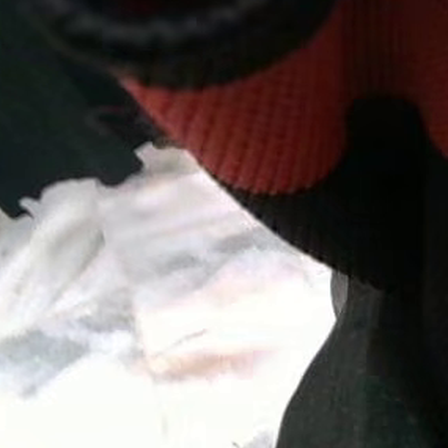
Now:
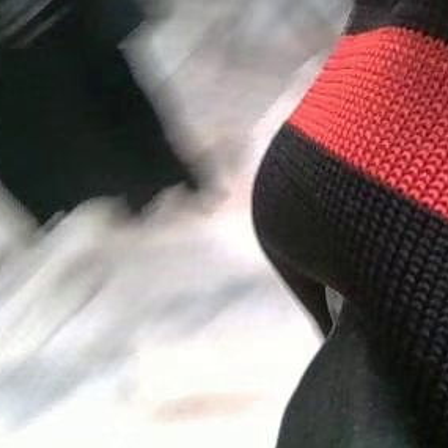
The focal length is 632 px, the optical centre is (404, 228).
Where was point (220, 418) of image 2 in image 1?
[226, 379]
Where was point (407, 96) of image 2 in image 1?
moved
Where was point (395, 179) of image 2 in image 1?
moved
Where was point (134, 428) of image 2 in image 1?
[141, 392]
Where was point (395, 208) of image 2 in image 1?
moved
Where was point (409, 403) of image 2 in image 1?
on the gripper
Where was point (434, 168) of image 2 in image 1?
moved
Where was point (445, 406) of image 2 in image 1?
on the gripper
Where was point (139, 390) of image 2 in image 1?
[143, 354]
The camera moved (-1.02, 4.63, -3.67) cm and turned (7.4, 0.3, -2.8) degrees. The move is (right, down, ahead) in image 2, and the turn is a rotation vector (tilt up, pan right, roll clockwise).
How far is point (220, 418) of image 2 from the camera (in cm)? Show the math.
In image 1: (226, 379)
Lens distortion: small
Without the rotation = (226, 379) rotated by (-7.4, -0.3, 2.8) degrees = (206, 459)
Disparity in y = 459 − 418 = 41 px
Pixels from centre = 459 − 228 = 231 px
Depth = (focal length × move down − pixels from centre × move ahead) / disparity = (632 × 4.63 − 231 × (-3.67)) / 41 = (2926.16 − (-847.77)) / 41 = 3773.93 / 41 = 92.0 cm
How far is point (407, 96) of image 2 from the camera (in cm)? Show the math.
In image 1: it moved, so can't triangulate
Estimated depth ≈ 6.2 cm
